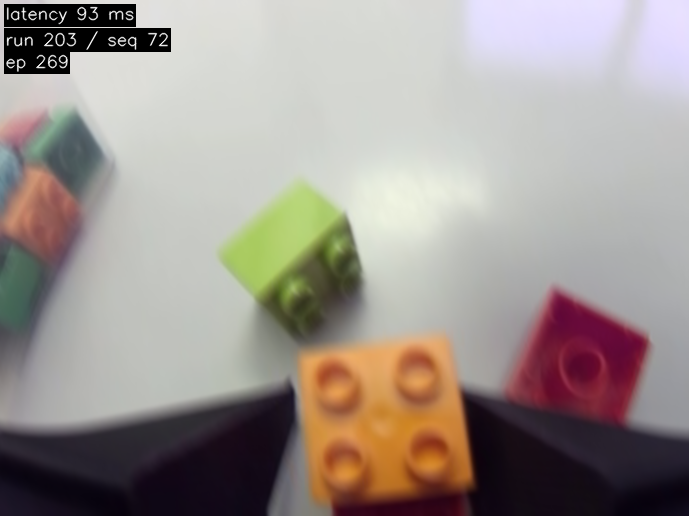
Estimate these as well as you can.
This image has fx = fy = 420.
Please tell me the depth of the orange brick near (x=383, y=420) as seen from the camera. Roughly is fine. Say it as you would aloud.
Three inches.
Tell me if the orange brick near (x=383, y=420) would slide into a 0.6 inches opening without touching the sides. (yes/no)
No.
